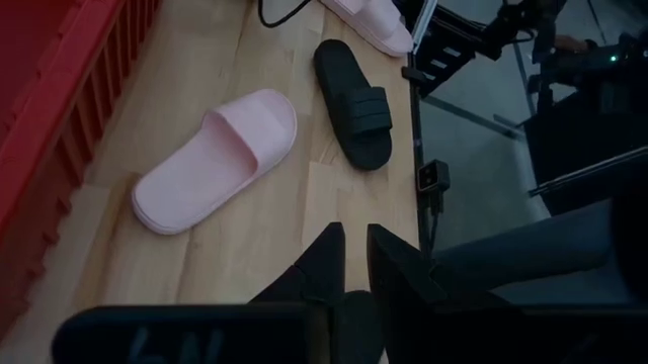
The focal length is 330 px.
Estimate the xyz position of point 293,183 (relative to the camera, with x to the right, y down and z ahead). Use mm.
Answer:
(-47, -2, 465)

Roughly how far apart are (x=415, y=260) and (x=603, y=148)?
7.647 feet

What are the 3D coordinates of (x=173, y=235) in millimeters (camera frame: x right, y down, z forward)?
(-175, 57, 374)

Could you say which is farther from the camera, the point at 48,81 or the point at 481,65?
the point at 481,65

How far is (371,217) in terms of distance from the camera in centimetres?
50.1

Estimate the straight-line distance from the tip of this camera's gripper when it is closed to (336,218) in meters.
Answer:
0.366

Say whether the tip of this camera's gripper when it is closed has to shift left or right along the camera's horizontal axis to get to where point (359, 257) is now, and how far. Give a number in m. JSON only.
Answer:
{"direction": "right", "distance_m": 0.038}

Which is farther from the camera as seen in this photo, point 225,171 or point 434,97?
point 434,97

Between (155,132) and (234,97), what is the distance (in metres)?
0.123

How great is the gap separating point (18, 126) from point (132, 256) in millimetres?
208

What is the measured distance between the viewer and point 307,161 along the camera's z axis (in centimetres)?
49.0

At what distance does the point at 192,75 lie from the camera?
46.1 cm

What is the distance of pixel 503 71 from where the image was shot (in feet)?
8.582

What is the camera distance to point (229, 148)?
15.73 inches

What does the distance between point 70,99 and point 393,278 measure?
0.218 meters

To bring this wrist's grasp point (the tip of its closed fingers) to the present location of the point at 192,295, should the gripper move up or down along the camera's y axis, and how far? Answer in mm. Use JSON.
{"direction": "down", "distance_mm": 103}

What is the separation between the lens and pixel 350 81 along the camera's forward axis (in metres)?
0.550

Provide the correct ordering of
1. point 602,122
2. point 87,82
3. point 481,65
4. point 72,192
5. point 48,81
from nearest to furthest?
1. point 48,81
2. point 87,82
3. point 72,192
4. point 602,122
5. point 481,65

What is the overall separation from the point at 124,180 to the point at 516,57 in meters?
3.271

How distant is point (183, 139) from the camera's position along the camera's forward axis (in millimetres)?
421

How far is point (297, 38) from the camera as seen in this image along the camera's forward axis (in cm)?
57.7

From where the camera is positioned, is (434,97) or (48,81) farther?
(434,97)

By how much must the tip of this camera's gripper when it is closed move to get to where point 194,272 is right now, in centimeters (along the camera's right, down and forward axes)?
(-15.9, 8.0, 25.9)

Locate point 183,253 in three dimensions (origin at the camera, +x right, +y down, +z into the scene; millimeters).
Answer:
(-162, 78, 371)

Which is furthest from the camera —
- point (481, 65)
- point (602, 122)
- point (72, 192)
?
point (481, 65)

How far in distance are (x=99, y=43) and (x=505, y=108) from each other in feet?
8.820

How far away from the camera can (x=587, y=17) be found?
12.801 ft
